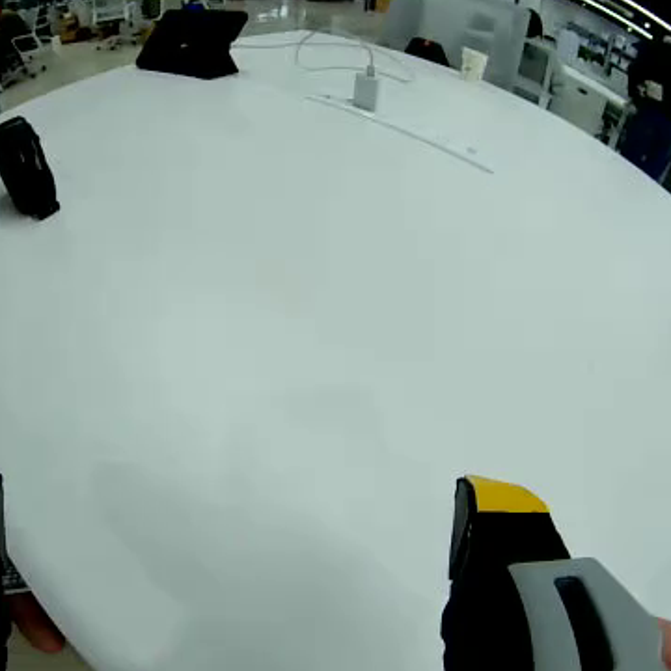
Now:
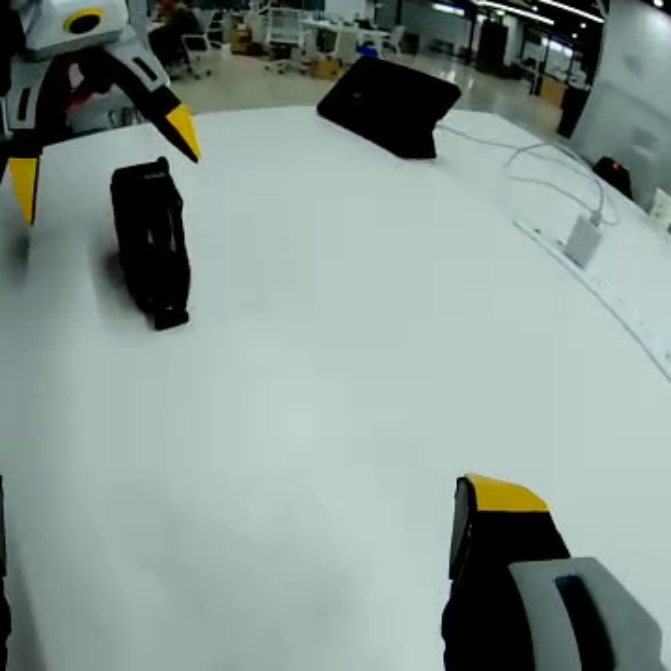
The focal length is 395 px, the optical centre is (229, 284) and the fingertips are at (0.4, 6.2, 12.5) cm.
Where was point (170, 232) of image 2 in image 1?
[35, 153]
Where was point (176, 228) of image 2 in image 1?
[38, 151]
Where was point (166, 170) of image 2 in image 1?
[24, 120]
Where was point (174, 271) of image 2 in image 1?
[44, 179]
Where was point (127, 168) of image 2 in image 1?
out of view
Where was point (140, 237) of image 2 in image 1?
[16, 159]
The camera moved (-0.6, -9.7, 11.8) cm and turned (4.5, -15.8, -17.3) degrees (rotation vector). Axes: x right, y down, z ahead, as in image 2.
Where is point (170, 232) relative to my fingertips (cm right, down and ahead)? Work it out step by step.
In image 1: (35, 153)
Lens distortion: too large to triangulate
Depth by eye ≈ 26.5 cm
Right of the camera = (x - centre x) · depth / focal length = (170 - 229) · 26.5 / 395 = -4.0 cm
Down from the camera = (y - centre y) · depth / focal length = (232 - 284) · 26.5 / 395 = -3.5 cm
Offset = (right, down, depth) - fingertips = (-4.0, -3.5, 26.5) - (0.4, 6.2, 12.5) = (-4.4, -9.7, 14.0) cm
Between the fingers? no
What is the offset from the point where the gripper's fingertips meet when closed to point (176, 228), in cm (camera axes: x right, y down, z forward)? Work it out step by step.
In image 1: (38, 151)
Lens distortion: too large to triangulate
Depth by eye ≈ 26.6 cm
Right of the camera = (x - centre x) · depth / focal length = (176 - 229) · 26.6 / 395 = -3.6 cm
Down from the camera = (y - centre y) · depth / focal length = (228 - 284) · 26.6 / 395 = -3.8 cm
Offset = (right, down, depth) - fingertips = (-3.6, -3.8, 26.6) - (0.4, 6.2, 12.5) = (-4.0, -10.0, 14.1) cm
Between the fingers? no
